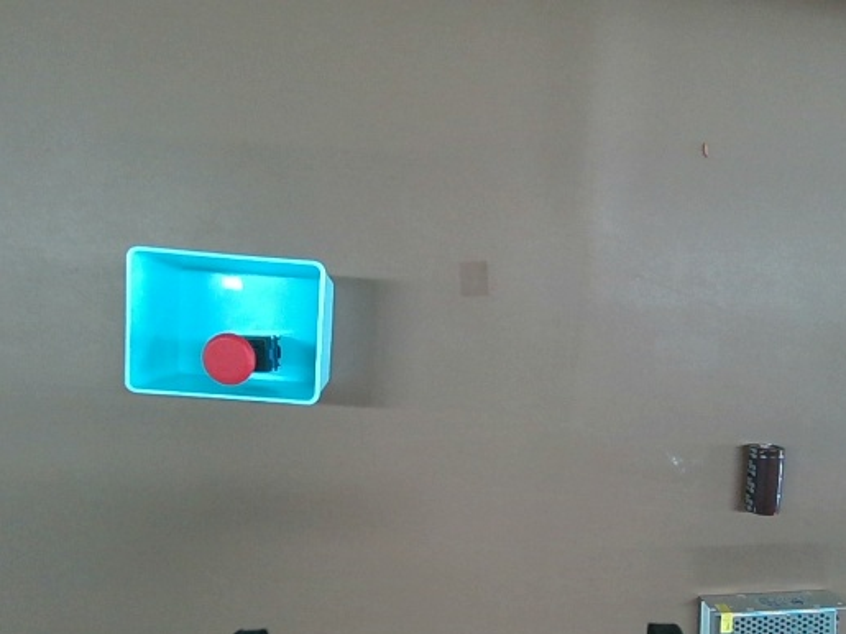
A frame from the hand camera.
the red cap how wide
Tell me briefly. Best guess: 3.9 centimeters.
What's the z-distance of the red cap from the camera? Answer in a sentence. I'd estimate 47.2 centimeters.
